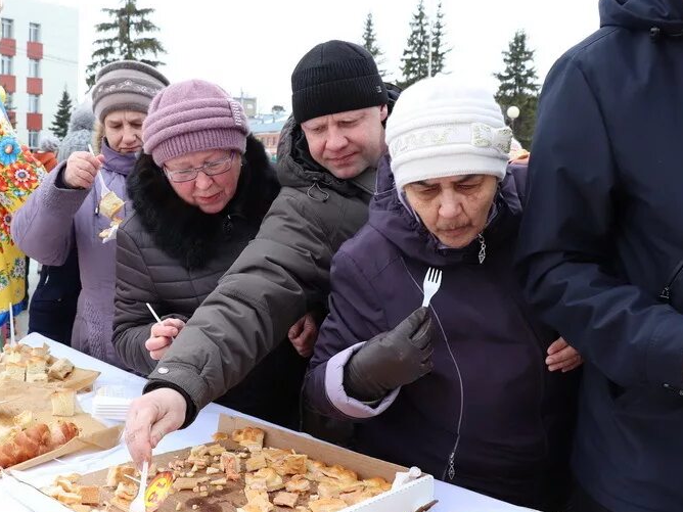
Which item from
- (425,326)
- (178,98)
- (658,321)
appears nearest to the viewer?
(658,321)

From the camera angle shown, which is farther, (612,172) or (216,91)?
(216,91)

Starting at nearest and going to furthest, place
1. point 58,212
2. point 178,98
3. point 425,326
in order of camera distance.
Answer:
point 425,326
point 178,98
point 58,212

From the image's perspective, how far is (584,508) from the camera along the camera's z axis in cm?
150

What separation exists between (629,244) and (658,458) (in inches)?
14.6

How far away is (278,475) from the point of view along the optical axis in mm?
1479

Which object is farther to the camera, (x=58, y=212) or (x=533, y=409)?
(x=58, y=212)

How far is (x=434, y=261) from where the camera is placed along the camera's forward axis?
5.02 ft

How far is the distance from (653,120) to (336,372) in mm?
735

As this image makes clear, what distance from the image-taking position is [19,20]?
28.8 m

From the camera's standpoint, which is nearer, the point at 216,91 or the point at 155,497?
the point at 155,497

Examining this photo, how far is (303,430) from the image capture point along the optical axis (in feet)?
6.71

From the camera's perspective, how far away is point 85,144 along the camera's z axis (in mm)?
3699

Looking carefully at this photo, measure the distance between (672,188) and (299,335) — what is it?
3.22 ft

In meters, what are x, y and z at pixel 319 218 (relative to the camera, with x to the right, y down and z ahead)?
(-0.05, -0.09, 1.83)

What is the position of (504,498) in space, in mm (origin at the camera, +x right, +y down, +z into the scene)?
(341, 509, 1575)

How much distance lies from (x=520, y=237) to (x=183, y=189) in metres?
0.99

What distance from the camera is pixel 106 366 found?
2.31m

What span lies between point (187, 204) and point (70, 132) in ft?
7.20

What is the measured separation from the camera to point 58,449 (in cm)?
164

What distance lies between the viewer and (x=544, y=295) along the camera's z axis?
135cm

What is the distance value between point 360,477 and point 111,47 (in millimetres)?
21543

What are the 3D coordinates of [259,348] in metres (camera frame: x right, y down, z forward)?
(-0.18, 0.21, 1.66)
